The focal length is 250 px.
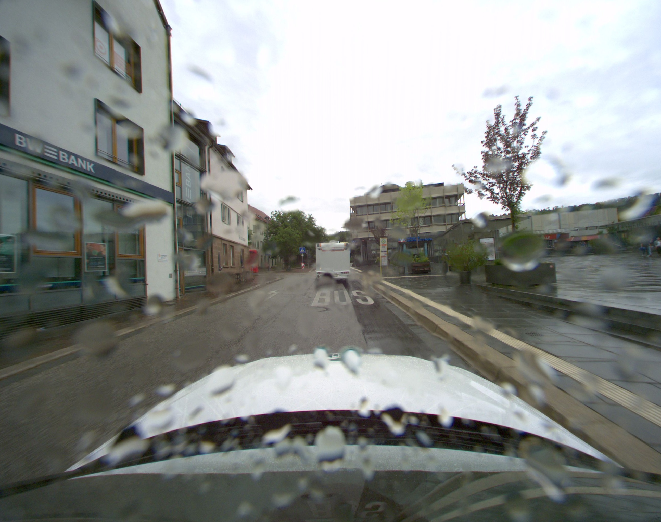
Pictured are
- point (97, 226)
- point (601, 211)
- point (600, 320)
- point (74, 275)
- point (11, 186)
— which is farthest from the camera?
point (601, 211)

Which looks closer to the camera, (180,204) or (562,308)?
(562,308)

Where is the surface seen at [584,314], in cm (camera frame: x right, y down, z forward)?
(503, 109, 500)

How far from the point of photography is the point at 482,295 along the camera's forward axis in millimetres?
8070

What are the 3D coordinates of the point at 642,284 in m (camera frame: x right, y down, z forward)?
(8.80, 0.70, 7.09)

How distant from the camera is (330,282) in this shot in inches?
639

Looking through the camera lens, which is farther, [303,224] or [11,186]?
[303,224]

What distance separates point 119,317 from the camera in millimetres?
7134

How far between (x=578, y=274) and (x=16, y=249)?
18.8 metres

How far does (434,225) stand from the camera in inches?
1892

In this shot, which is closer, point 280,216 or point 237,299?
point 237,299

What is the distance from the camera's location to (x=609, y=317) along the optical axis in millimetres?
4713

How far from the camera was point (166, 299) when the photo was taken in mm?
10097

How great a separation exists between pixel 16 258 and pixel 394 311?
30.9ft

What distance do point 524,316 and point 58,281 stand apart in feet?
42.4

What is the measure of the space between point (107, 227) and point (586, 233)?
369 ft

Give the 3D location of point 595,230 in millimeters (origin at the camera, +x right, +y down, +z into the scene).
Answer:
(82328, -9066, 78064)

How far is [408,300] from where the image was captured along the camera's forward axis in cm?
787

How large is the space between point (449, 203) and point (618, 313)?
176ft

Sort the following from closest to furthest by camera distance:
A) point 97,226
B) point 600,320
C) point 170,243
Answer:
1. point 600,320
2. point 97,226
3. point 170,243

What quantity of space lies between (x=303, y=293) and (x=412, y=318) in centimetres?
644

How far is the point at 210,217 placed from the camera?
14365 millimetres

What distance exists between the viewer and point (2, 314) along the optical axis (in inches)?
212
